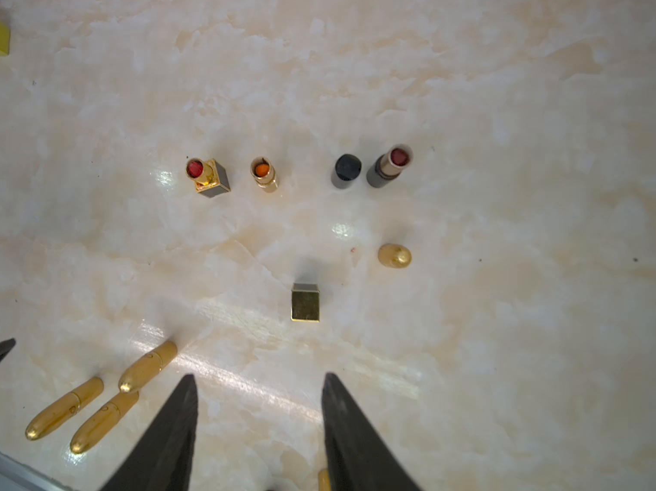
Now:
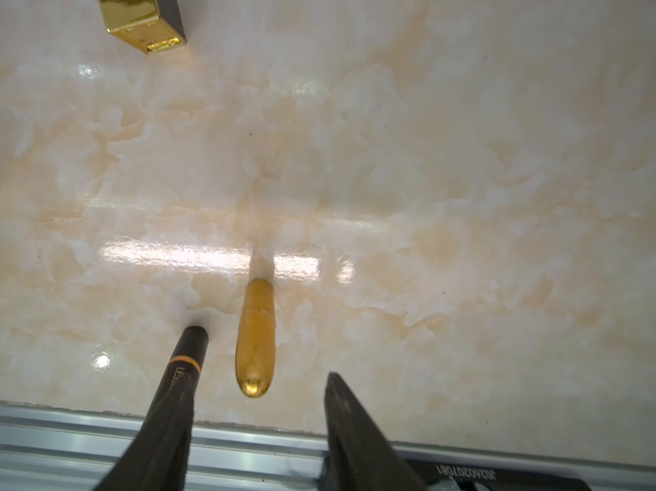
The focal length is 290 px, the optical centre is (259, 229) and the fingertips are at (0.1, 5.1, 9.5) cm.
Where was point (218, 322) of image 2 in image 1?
out of view
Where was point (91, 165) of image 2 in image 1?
[240, 357]
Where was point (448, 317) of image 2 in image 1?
out of view
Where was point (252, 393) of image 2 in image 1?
out of view
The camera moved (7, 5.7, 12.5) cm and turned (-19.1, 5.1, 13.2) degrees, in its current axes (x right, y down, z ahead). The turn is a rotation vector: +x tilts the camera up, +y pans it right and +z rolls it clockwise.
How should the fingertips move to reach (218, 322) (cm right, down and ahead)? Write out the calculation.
In image 1: out of view, so can't triangulate
Depth by eye: about 19.7 cm
Right of the camera: about -2.8 cm
Down from the camera: about 5.9 cm
Offset = (right, down, depth) - fingertips = (-2.8, 5.9, 19.7) - (0.1, 5.1, 9.5) = (-2.9, 0.8, 10.2) cm
Is that point where the fingertips would close? no
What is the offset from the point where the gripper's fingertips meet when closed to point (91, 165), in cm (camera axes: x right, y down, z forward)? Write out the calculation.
In image 1: (240, 357)
Lens distortion: small
With the camera's turn undone = (240, 357) rotated by (19.1, -5.1, -13.2) degrees = (233, 258)
Shift in x = 233 - 91 = 142 px
Pixels from centre = 233 - 259 = -26 px
Depth = (focal length * move right - pixels from centre * move ahead) / shift = (290 * 7 - (-26) * 12.5) / 142 = (2030 - (-325)) / 142 = 2355 / 142 = 16.6 cm
Right of the camera: about -9.6 cm
Down from the camera: about -3.4 cm
Offset = (right, down, depth) - fingertips = (-9.6, -3.4, 16.6) - (0.1, 5.1, 9.5) = (-9.7, -8.5, 7.1) cm
Is that point where the fingertips would close? no
